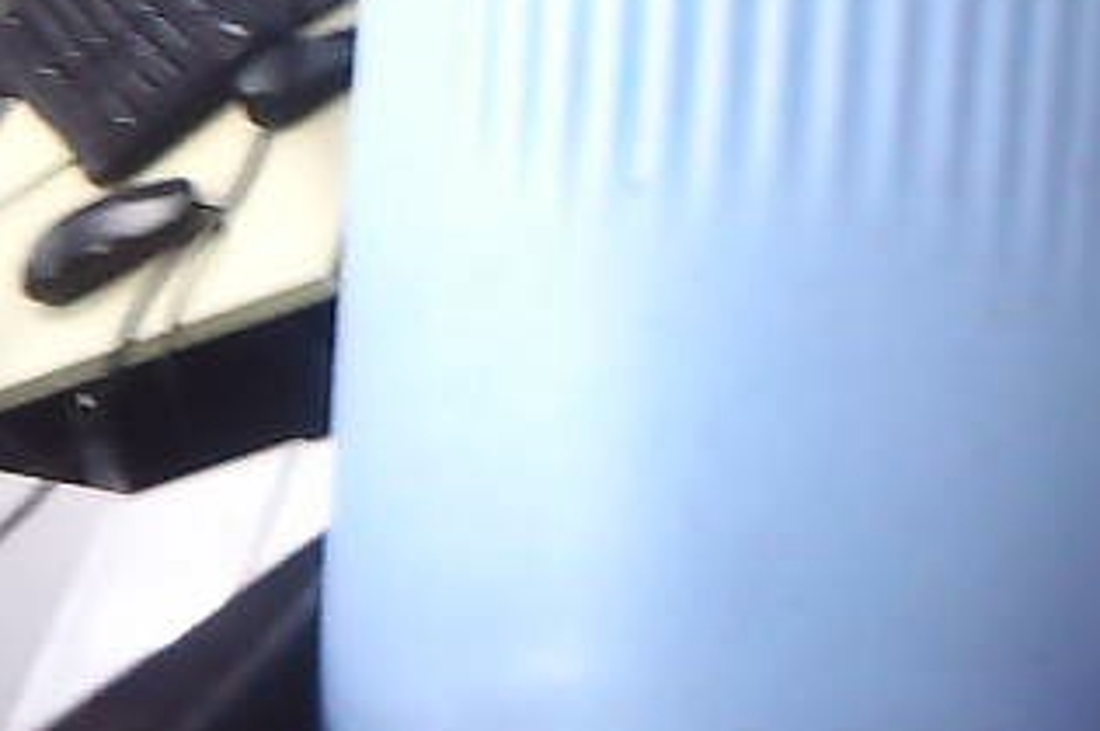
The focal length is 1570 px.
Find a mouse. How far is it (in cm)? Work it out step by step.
Position in the image: (151, 217)
Edge pixels: (24, 284), (192, 192)
Size in pixels = √((192 - 24)² + (284 - 192)²) = 192 px
Real size ≈ 10.5 cm
Depth = focal length × real size / size in pixels = 1570 × 10.5 / 192 = 85.9 cm
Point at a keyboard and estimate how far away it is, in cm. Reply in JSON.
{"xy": [130, 43], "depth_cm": 105.8}
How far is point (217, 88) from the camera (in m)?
0.971
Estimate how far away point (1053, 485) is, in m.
0.087
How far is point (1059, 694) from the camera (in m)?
0.086
